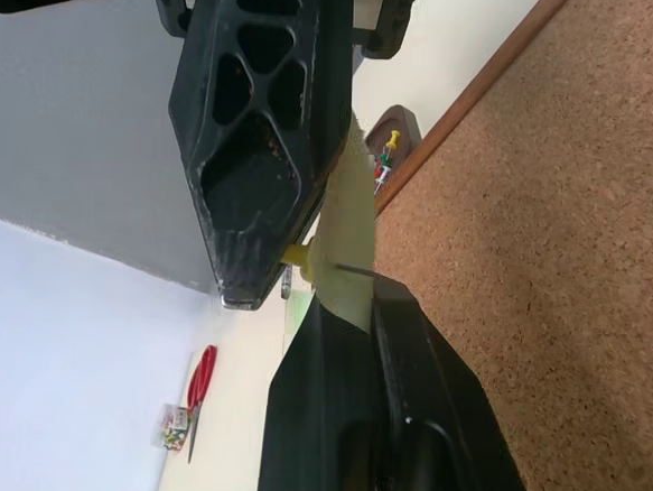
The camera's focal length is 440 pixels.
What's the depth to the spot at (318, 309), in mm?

74

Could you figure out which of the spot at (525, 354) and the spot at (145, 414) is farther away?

spot at (145, 414)

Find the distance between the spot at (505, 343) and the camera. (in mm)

154

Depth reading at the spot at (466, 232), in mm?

198

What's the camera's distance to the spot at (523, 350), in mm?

147

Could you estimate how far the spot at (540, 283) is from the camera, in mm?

151

